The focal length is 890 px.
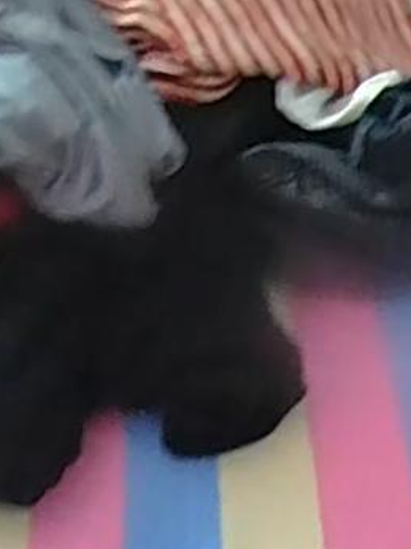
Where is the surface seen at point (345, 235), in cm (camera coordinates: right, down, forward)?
(8.5, -2.3, 54.1)

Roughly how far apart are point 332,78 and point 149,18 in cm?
12.3

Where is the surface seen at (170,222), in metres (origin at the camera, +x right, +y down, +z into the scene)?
(-0.021, -0.031, 0.544)

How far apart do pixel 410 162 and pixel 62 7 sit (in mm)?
255

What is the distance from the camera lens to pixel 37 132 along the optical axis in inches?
19.46

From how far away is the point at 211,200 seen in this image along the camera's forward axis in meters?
0.548

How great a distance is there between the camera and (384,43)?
570mm

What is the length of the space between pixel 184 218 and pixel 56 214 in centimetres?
7.6

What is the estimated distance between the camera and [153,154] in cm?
52.6

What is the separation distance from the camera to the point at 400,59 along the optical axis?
0.573 m

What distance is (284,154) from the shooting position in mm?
550

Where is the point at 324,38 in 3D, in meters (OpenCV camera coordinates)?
(0.074, -0.144, 0.555)

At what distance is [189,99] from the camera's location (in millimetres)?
582

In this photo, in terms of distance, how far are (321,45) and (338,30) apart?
17mm

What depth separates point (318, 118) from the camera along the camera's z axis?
1.795 ft

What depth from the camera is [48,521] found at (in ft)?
1.590
